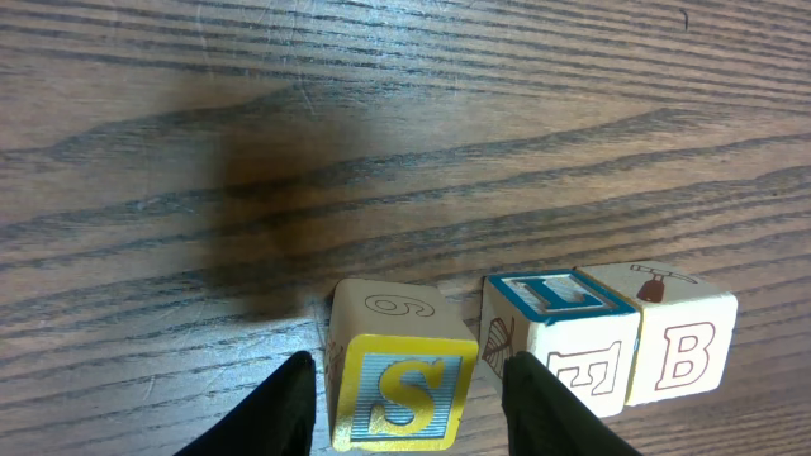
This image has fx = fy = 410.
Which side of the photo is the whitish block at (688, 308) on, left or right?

right

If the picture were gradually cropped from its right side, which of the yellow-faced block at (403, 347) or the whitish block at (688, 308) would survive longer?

the yellow-faced block

